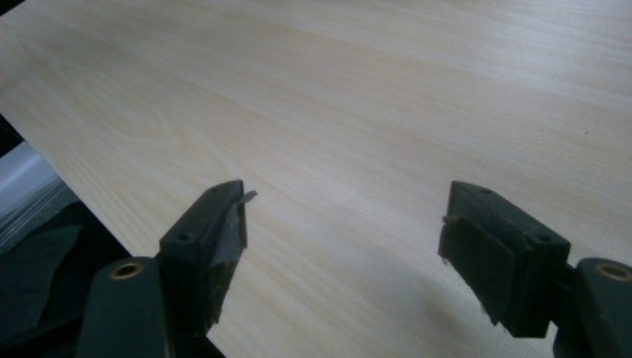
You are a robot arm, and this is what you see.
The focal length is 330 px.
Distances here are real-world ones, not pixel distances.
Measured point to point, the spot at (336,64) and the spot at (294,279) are 0.142 metres apart.
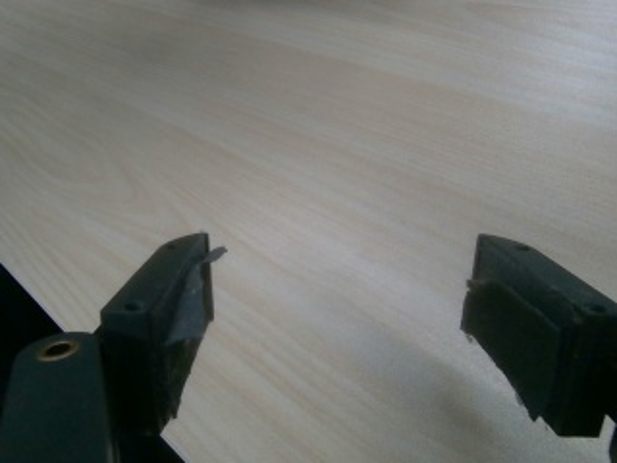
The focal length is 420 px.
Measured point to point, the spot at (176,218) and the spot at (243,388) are 0.086 metres apart.
